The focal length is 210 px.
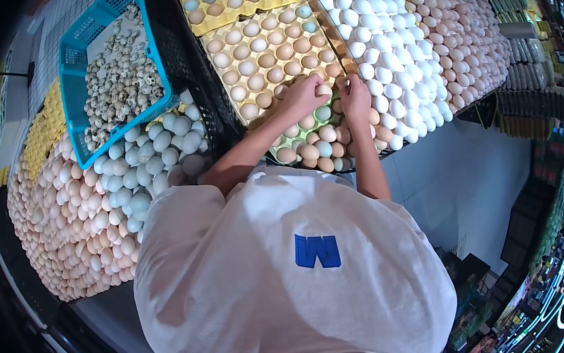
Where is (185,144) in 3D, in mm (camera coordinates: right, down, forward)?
(-229, -75, 450)

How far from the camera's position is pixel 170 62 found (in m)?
0.385

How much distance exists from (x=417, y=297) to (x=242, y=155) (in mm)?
350

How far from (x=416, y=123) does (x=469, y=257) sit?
2661mm

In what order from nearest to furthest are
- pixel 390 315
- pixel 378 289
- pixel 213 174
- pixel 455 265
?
pixel 390 315 < pixel 378 289 < pixel 213 174 < pixel 455 265

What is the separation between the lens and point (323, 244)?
0.237 meters

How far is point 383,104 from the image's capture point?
467 millimetres

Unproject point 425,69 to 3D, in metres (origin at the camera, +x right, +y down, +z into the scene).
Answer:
(0.364, -0.280, 0.387)

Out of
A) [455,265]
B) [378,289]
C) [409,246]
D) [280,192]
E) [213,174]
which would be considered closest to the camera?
[378,289]

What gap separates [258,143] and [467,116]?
1.986 meters

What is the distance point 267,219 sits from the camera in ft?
0.850

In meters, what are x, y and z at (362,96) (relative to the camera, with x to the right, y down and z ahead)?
(0.178, -0.180, 0.416)

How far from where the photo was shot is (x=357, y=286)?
0.183 metres

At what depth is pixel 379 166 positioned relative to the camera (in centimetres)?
41.9

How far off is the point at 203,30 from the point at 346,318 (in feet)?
1.929

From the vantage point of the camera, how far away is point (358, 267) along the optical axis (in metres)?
0.203

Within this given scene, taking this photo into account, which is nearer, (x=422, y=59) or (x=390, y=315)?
(x=390, y=315)

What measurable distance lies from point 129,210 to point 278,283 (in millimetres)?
497

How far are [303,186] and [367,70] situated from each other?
0.350 meters

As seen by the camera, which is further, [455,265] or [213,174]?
[455,265]

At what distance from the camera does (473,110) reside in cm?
125.9

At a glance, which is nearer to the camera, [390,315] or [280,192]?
[390,315]

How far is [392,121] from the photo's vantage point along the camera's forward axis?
471mm
